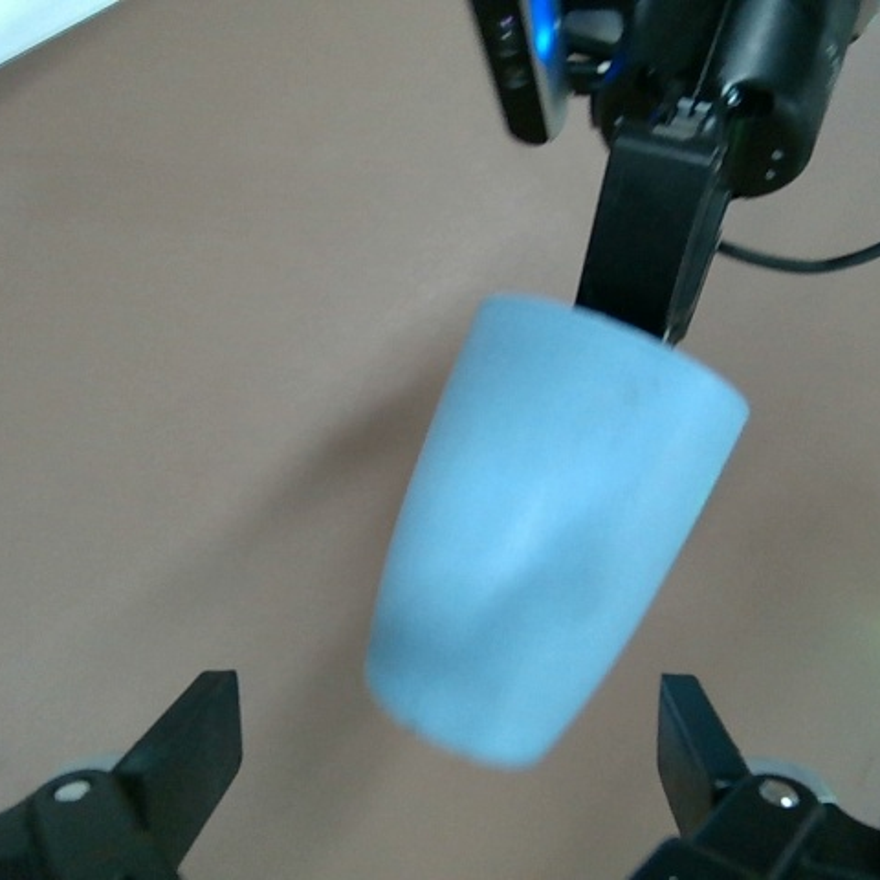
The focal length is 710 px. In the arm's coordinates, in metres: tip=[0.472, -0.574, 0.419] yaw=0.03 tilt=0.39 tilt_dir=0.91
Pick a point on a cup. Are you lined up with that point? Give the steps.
Cup: at (543, 532)
Where the gripper would land: (395, 672)
Offset right in the image ≈ 0.046 m
Offset up in the image ≈ 0.049 m
Image right, in the arm's axes = (cos(yaw), sin(yaw)) = (cos(0.03), sin(0.03)) = (1.000, 0.030)
Image up, in the arm's axes = (-sin(yaw), cos(yaw)) = (-0.030, 1.000)
Move = offset right × image right + offset up × image up = 0.046 × (1.000, 0.030) + 0.049 × (-0.030, 1.000) = (0.045, 0.050) m
Goal = tip + move = (0.472, -0.574) + (0.045, 0.050) = (0.517, -0.524) m
Distance to move = √(0.045² + 0.050²) = 0.067 m
Lined up (within 0.02 m)? 0.067 ≥ 0.02, so no
